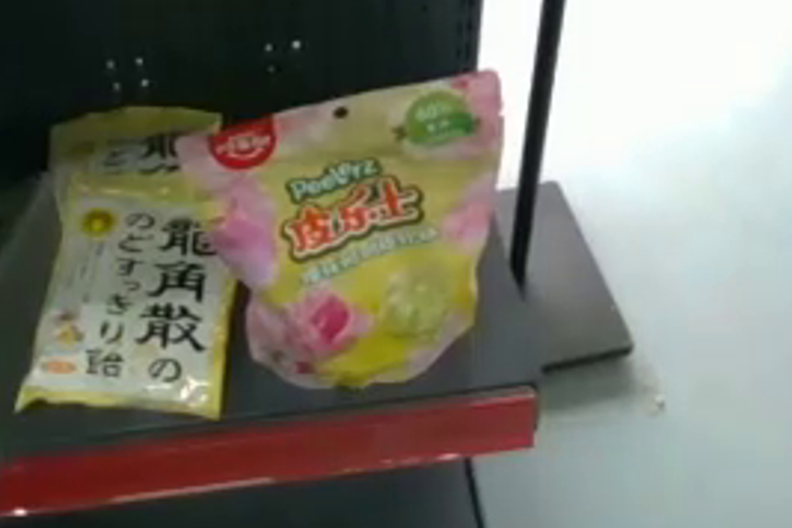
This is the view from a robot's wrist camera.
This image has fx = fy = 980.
Q: Set the gripper width for the yellow candy bag at [345, 185]: how wide is it? In cm, please.
A: 15.2
